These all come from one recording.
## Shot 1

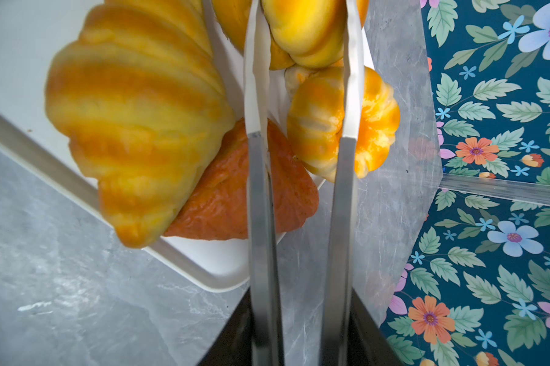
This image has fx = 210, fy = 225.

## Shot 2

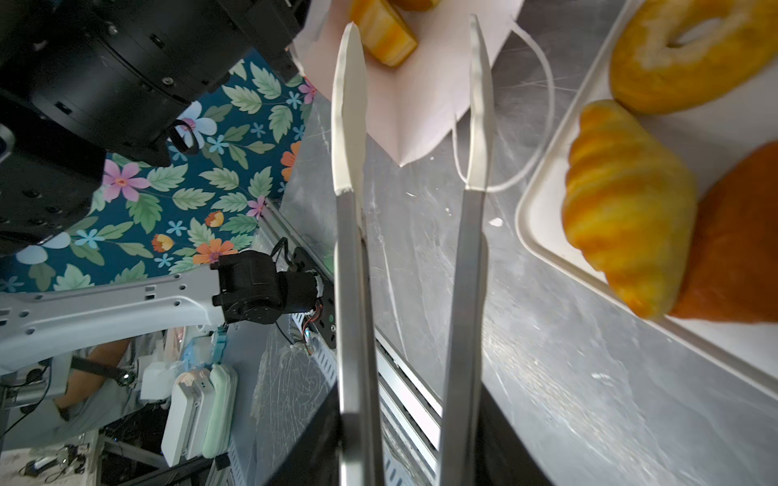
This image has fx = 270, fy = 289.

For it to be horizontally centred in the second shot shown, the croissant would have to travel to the left.
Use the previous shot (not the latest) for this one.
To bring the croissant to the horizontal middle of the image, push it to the right.
